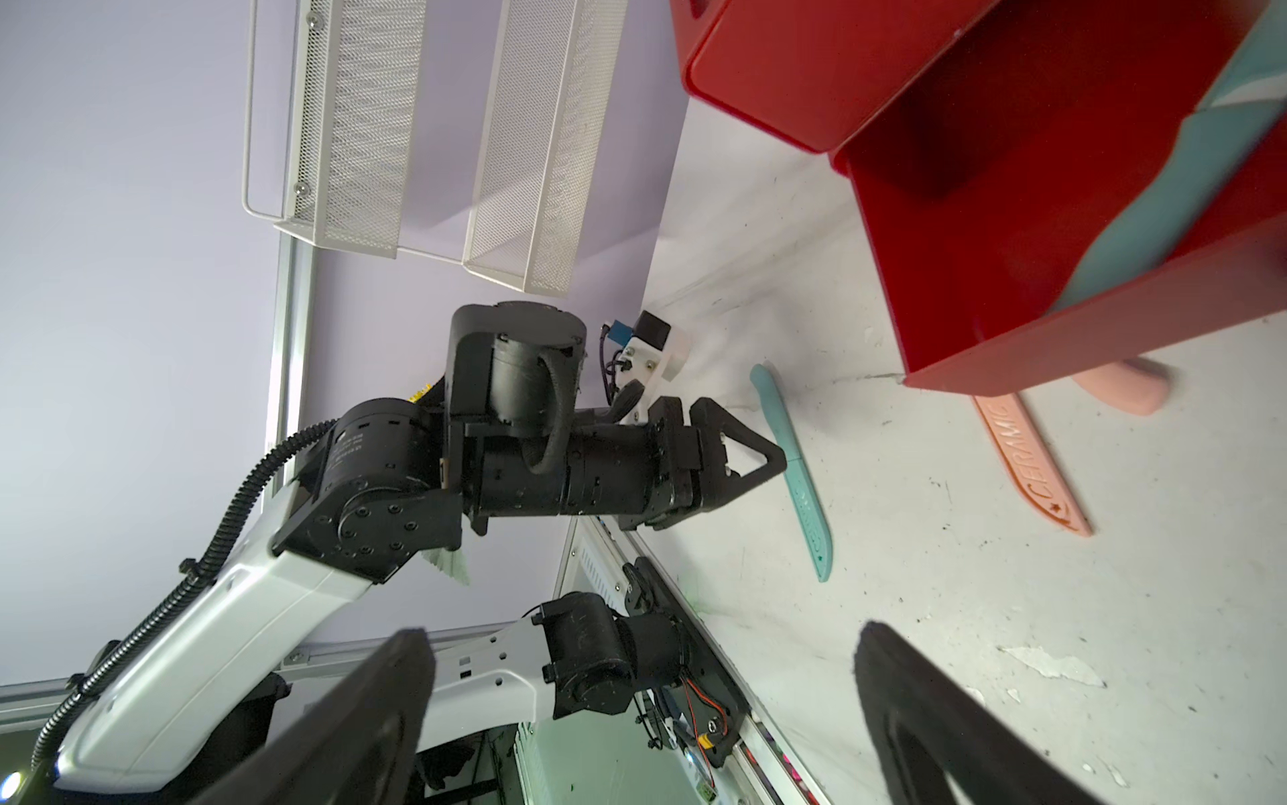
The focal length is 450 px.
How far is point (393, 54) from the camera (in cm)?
40.6
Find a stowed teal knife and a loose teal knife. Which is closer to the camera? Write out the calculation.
Stowed teal knife: at (1170, 188), depth ≈ 14.4 cm
Loose teal knife: at (802, 480), depth ≈ 35.4 cm
Compare the depths: 14.4 < 35.4
Closer to the camera: stowed teal knife
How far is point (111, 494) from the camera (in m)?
0.480
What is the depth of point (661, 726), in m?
0.478
